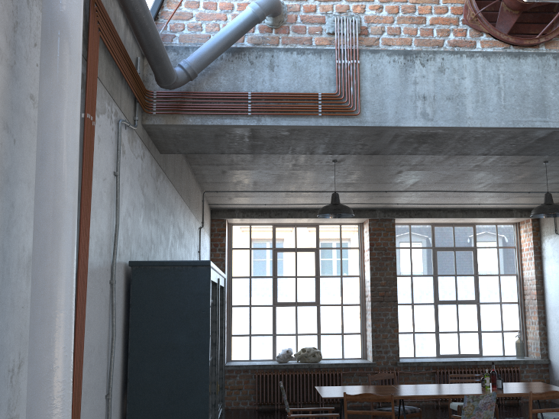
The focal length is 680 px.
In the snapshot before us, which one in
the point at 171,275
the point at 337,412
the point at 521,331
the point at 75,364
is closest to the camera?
the point at 75,364

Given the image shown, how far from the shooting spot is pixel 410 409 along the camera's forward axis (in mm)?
9476

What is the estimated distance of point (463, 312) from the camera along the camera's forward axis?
47.4 ft

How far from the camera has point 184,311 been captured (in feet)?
15.6

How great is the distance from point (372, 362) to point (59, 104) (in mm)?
11856

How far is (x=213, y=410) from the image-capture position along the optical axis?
571cm

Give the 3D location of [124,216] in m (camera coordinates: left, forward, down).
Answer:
(1.08, 4.81, 0.05)

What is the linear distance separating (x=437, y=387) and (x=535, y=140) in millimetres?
4083

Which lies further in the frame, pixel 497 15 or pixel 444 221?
pixel 444 221

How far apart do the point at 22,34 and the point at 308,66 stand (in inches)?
125

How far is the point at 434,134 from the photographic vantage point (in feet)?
19.1

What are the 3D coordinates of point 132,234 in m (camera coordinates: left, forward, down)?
(1.09, 5.11, 0.19)

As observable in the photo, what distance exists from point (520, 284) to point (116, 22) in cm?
1218

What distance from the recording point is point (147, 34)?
4256 mm

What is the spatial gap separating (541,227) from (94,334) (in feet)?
38.9

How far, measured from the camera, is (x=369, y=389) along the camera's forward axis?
871 cm

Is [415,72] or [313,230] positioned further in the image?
[313,230]

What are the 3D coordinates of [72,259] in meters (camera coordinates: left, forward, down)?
(0.73, 2.42, 0.18)

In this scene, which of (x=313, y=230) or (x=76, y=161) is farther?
(x=313, y=230)

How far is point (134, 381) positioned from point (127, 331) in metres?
0.40

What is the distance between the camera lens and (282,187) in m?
11.2

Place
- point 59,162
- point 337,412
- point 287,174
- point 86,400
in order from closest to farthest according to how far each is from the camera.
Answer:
point 59,162, point 86,400, point 287,174, point 337,412

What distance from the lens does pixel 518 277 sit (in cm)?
1453
